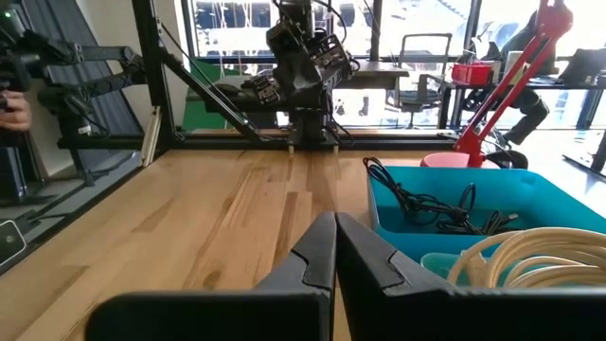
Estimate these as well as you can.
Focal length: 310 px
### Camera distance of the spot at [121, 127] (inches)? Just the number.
121

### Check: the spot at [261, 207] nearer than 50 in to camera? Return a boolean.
True

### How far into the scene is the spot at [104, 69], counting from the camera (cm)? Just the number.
274

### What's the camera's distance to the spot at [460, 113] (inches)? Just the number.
105

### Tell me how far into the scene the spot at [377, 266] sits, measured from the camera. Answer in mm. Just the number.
67

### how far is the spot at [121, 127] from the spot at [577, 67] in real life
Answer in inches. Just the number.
158

